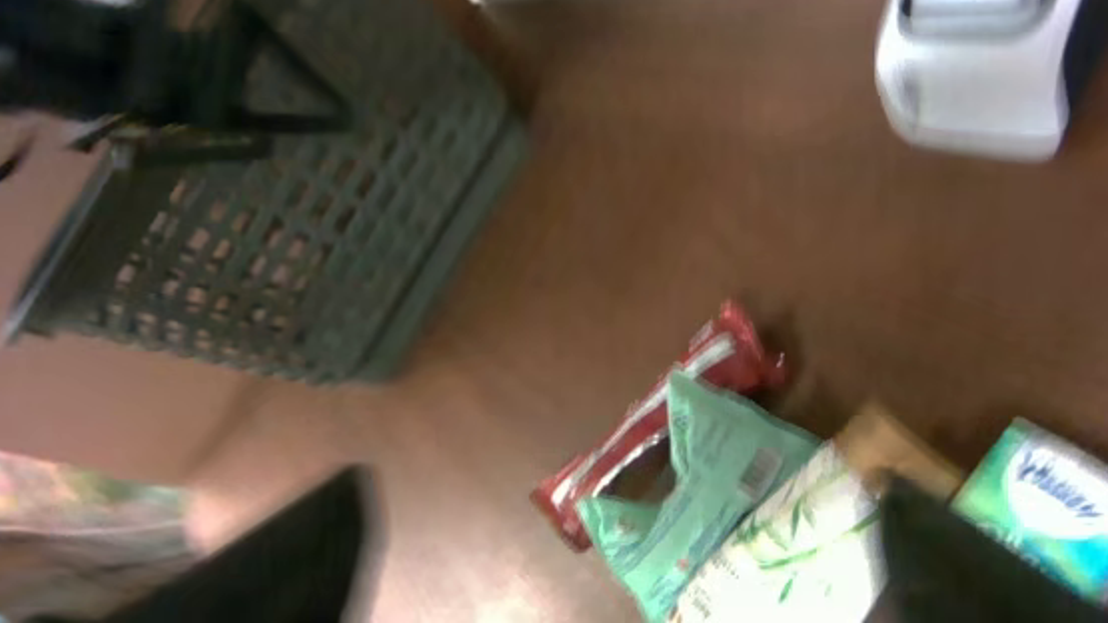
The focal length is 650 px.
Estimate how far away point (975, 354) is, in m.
0.302
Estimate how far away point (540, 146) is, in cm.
65.8
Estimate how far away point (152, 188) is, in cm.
47.6
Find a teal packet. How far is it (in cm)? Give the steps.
Pixel: (737, 452)
Endpoints: (607, 561), (751, 403)
Apparent size = sqrt((751 - 607)^2 + (561 - 403)^2) = 214 px
Actual size ≈ 10.9 cm
Depth = focal length * actual size / apparent size = 650 * 10.9 / 214 = 33.1 cm
